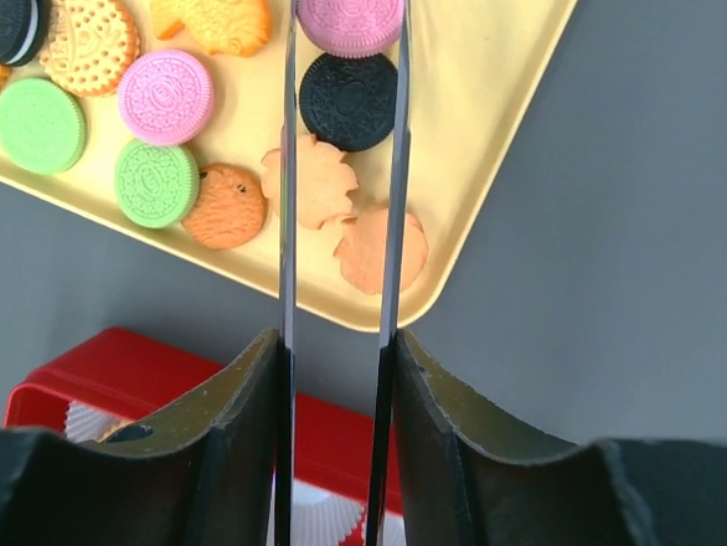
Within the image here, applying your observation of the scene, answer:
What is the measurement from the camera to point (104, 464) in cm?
4.0

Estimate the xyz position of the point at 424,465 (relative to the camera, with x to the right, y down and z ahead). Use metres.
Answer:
(0.011, 0.035, 0.087)

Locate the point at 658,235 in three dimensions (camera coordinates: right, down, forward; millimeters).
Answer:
(138, -18, 229)

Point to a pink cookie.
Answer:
(350, 9)

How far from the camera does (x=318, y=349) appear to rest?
25.2 centimetres

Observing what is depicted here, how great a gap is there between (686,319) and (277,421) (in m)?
0.212

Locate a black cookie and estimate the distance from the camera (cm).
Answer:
[347,102], 21.1 cm

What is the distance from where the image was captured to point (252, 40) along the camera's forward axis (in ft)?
0.678

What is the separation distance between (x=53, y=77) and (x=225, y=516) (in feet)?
0.756

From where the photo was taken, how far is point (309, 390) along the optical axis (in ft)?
0.845

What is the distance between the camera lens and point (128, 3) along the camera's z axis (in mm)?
218

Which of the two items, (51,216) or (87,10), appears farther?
(51,216)

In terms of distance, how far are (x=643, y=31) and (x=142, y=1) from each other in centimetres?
22.3

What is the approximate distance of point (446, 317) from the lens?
0.801 ft

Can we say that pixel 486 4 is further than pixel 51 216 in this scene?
No

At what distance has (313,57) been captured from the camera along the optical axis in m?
0.220

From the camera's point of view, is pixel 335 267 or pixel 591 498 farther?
pixel 335 267

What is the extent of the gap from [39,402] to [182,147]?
135mm

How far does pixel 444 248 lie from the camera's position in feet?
0.752
